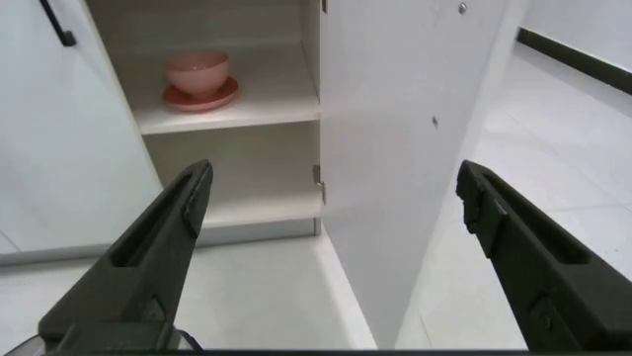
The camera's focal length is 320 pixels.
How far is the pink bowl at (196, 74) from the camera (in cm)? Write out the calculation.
Real span ≈ 12.3 cm
Edge pixels: (168, 77), (227, 72)
Span in the image = √((227 − 168)² + (77 − 72)²) = 59 px
Depth = focal length × real span / span in the image = 320 × 12.3 / 59 = 66.7 cm
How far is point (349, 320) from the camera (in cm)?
74.8
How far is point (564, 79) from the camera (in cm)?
163.1
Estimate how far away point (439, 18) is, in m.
0.26
